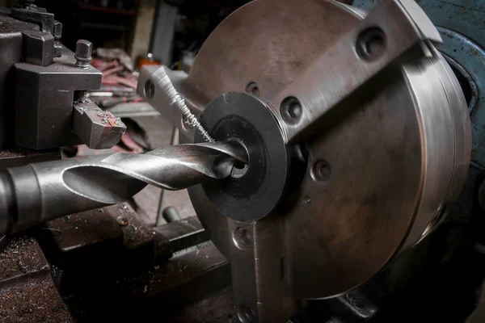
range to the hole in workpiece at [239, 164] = 26.8 inches
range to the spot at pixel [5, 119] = 27.2 inches
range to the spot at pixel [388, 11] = 21.7 inches
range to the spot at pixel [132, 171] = 23.4 inches
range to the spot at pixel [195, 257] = 35.2 inches
